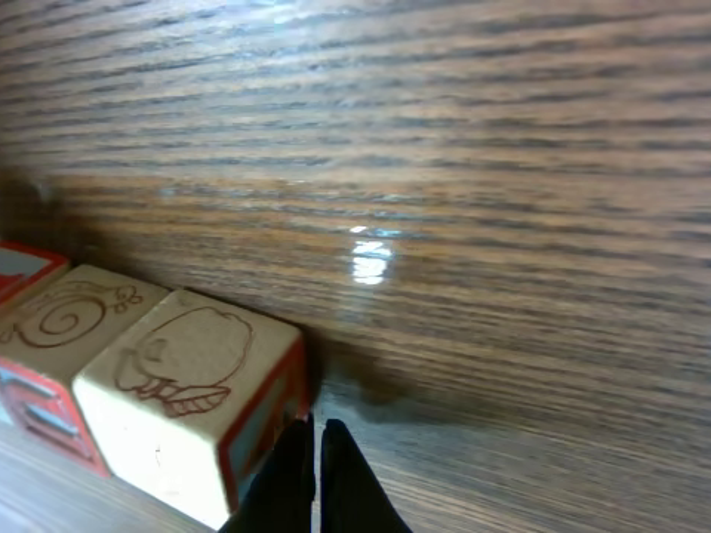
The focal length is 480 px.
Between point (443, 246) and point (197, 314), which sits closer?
point (443, 246)

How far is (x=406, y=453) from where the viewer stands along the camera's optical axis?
3.97 inches

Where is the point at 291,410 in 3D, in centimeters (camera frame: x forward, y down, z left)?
(9.3, 2.8, 1.3)

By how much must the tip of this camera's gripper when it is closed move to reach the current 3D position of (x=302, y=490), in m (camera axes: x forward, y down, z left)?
(-0.026, -0.002, 0.000)

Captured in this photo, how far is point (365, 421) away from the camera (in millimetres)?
100

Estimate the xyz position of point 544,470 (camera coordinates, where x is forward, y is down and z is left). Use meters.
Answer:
(0.088, 0.036, -0.033)

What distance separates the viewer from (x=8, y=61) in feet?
0.278

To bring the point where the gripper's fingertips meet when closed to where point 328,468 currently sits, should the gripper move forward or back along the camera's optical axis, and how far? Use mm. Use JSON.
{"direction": "back", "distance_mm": 20}

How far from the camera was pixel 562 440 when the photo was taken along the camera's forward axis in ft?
0.271

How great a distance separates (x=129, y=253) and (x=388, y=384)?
0.203ft

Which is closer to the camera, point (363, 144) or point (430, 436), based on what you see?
point (363, 144)

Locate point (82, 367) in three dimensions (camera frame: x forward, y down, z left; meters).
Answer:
(0.083, 0.018, 0.049)

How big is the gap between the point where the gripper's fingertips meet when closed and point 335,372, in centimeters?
1.4

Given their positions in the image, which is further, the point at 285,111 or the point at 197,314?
the point at 197,314

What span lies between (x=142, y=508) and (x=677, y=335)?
204 mm

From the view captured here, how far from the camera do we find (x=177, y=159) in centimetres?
8.2

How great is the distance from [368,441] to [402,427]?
0.011m

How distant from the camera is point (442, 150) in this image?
64 mm

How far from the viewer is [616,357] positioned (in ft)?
0.231

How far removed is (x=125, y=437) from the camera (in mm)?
81

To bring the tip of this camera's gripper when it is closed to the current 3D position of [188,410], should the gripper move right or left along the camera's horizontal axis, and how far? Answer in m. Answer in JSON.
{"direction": "left", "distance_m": 0.018}

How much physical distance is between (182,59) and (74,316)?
0.057 m

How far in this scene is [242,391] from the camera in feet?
0.255

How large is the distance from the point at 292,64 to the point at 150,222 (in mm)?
47
